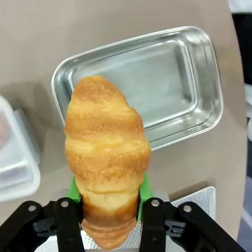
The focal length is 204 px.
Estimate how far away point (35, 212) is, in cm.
9.2
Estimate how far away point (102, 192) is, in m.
0.104
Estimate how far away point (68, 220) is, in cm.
8.8
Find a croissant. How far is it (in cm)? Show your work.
Position in the image: (106, 144)
Edges: (68, 163), (149, 162)
Size in the image = √((149 - 68)² + (163 - 162)²) = 81 px
Physical size ≈ 4.6 cm
Depth = focal length × physical size / size in the image = 204 × 4.6 / 81 = 11.6 cm
